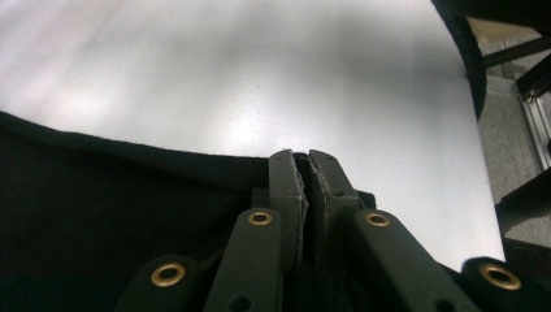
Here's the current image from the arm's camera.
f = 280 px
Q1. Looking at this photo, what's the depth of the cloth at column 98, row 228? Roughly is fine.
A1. 104 millimetres

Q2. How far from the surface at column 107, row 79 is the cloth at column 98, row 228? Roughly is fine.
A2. 103 millimetres

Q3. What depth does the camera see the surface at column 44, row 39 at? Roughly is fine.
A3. 178 millimetres

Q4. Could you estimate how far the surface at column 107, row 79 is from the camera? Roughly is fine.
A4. 168 millimetres

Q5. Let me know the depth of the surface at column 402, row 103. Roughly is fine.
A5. 185 millimetres

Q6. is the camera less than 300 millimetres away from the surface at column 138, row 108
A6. Yep

